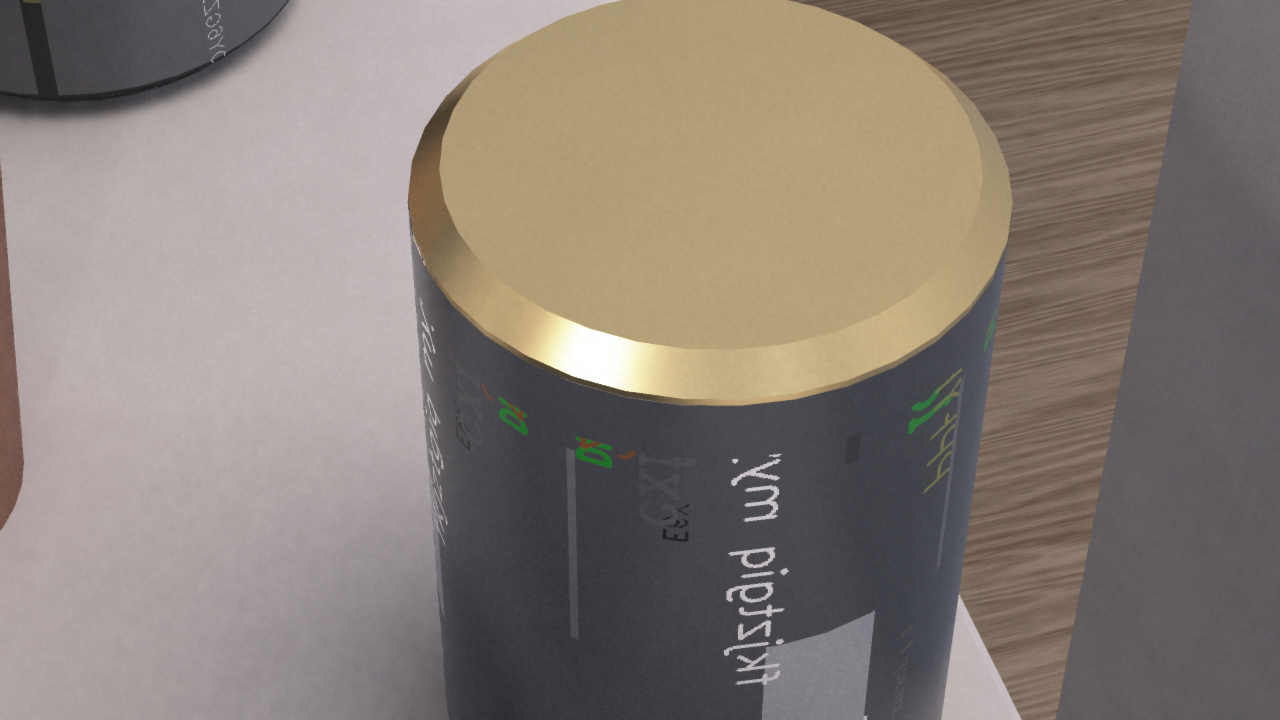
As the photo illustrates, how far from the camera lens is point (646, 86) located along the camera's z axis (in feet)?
1.09

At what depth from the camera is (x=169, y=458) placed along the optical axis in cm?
43.7

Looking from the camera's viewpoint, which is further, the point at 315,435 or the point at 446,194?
the point at 315,435

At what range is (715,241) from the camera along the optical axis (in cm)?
31.3

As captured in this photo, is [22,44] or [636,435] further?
[22,44]

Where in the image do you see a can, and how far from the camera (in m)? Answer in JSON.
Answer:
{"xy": [704, 365], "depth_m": 0.301}

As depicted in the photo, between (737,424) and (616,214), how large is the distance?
0.03 m

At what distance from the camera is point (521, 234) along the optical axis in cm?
31.4

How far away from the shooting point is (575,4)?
523mm

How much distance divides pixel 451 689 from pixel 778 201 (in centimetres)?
10.0

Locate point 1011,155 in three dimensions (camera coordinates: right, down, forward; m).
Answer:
(0.266, -0.146, 1.905)

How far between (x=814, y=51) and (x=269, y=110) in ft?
0.61

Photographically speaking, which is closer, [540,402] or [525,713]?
[540,402]

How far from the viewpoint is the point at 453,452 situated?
334mm

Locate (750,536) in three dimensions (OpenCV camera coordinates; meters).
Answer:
(0.013, 0.021, 0.318)

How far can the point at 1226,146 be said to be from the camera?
0.86 metres

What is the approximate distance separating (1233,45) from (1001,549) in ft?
2.73

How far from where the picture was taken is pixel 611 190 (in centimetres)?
31.9
